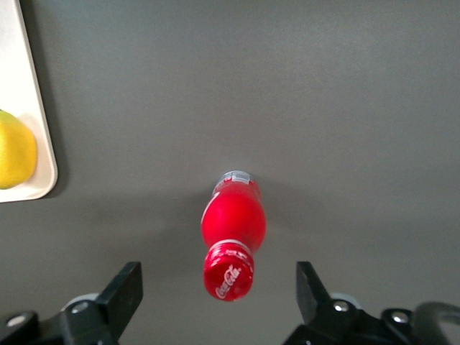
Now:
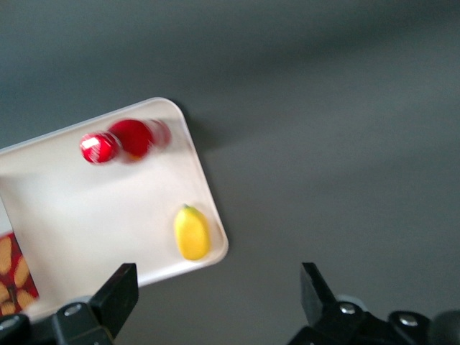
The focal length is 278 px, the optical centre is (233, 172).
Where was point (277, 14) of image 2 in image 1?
out of view
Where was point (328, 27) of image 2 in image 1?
out of view
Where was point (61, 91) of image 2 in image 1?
out of view
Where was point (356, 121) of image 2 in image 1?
[261, 45]
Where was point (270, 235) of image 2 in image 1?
[119, 184]
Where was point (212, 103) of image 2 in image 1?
out of view
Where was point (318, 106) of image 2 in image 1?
[210, 10]
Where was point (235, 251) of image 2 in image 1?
[69, 195]
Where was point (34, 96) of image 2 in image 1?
out of view
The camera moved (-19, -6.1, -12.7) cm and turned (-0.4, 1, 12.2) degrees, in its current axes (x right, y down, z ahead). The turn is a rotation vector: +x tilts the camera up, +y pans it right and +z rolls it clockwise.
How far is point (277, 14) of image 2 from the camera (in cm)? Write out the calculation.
In image 1: out of view, so can't triangulate
Depth by eye ≈ 38.8 cm
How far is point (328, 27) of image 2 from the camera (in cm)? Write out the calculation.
In image 1: out of view, so can't triangulate
Depth by eye ≈ 39.3 cm
